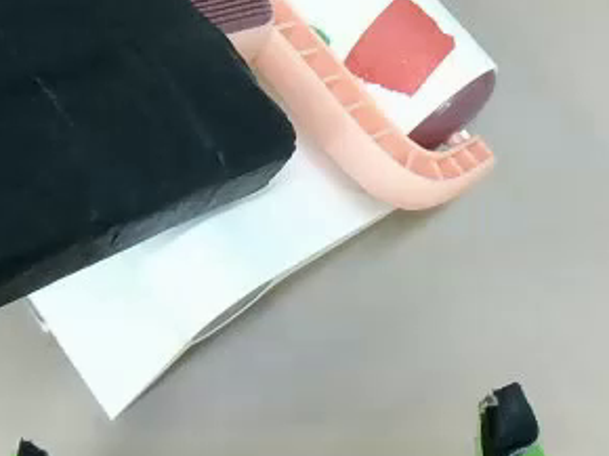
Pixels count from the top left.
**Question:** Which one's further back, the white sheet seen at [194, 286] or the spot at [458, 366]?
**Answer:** The spot at [458, 366].

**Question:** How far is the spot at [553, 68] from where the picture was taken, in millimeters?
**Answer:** Maybe 247 millimeters.

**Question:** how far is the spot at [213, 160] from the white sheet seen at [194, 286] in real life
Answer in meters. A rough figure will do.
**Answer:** Approximately 0.05 meters.

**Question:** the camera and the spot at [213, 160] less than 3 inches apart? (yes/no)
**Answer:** No

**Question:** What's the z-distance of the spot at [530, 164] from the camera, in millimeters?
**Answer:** Close to 244 millimeters.

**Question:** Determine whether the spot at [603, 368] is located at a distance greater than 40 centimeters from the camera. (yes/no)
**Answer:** No

